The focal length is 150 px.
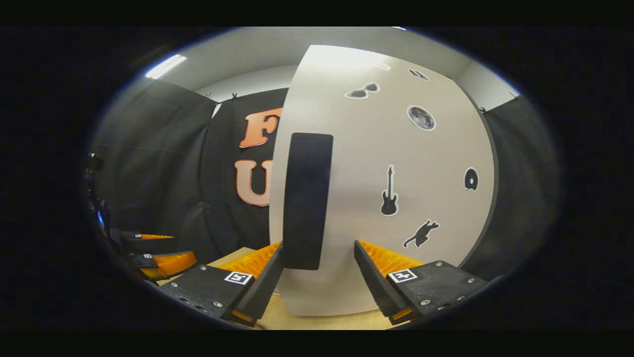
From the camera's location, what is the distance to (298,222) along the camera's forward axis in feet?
0.434

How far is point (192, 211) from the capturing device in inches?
28.04

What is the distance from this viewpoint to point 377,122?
0.165 m

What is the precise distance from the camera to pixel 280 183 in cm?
16.6

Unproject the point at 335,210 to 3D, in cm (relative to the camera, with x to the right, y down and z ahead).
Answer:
(2.0, 2.6, 16.6)

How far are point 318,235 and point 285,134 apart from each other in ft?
0.438

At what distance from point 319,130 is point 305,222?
11.9 centimetres

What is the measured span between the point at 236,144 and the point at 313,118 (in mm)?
744

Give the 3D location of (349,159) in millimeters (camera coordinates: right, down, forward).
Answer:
(37, -40, 166)

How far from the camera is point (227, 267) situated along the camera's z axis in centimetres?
8.1

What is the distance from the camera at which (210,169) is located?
2.314 feet

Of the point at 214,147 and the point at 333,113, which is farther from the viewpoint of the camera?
the point at 214,147

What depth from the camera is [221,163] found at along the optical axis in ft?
2.390

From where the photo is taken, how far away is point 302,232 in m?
0.132

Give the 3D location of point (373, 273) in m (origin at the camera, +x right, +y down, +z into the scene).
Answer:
(0.041, 0.069, 0.086)

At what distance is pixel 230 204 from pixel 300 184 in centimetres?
83.4

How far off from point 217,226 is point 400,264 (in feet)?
3.316

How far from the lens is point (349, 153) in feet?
0.544

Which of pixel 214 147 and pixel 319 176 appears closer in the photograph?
pixel 319 176

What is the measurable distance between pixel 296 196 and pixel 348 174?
0.068 metres

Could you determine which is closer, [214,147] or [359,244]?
[359,244]
